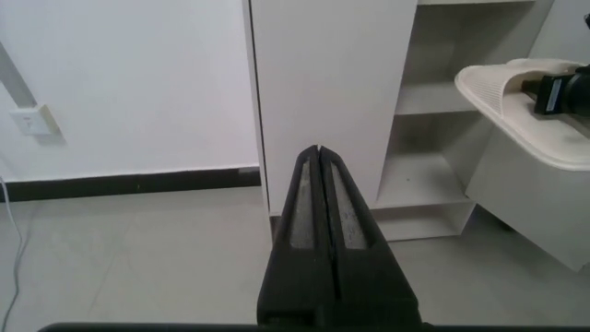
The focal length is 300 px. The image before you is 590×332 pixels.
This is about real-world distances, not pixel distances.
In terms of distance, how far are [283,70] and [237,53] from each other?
0.270 metres

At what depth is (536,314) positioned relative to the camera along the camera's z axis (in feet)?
1.971

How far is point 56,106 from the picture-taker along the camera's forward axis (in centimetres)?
68.9

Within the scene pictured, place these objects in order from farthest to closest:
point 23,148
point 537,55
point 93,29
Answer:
point 23,148
point 93,29
point 537,55

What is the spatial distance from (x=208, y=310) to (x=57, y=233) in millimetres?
460

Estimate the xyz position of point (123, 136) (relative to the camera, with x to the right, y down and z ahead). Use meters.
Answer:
(-0.427, -0.080, 0.747)

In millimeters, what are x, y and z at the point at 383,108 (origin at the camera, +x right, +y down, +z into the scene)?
(148, -100, 495)

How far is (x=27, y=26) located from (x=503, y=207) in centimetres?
101.6

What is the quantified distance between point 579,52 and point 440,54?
30.1 centimetres

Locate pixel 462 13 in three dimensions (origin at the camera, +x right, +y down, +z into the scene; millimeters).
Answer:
(361, -332, 631)

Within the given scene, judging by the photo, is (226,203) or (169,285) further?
(226,203)

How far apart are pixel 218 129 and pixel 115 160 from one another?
287mm

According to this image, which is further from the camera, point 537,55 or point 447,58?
point 447,58

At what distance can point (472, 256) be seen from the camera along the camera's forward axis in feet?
2.289

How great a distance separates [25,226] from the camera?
764 millimetres

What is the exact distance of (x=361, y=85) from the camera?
46.7 centimetres

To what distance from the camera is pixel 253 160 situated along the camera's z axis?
2.695ft

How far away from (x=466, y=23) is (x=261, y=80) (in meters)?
0.495

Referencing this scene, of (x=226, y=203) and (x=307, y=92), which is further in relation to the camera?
(x=226, y=203)

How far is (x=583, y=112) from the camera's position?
292 millimetres

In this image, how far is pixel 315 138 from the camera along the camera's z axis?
1.694 feet

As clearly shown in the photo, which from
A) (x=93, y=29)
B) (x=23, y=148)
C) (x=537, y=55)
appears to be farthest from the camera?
(x=23, y=148)

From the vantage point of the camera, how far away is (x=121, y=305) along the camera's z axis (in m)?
0.619
